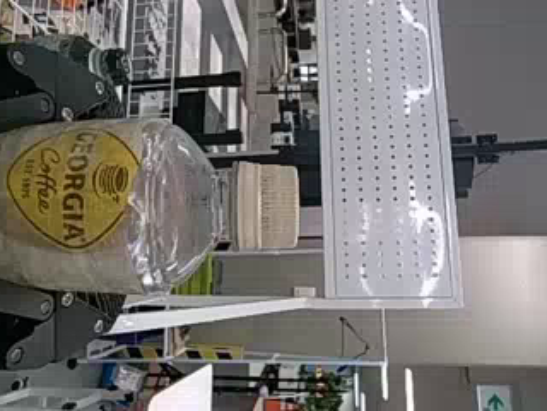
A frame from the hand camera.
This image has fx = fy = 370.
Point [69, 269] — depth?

Approximately 0.102 meters

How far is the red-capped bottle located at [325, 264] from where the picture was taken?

Red-capped bottle not found

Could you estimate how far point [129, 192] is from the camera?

Approximately 0.097 meters

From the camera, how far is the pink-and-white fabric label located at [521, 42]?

Can't see any pink-and-white fabric label

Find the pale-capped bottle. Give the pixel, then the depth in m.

[77, 201], 0.097 meters

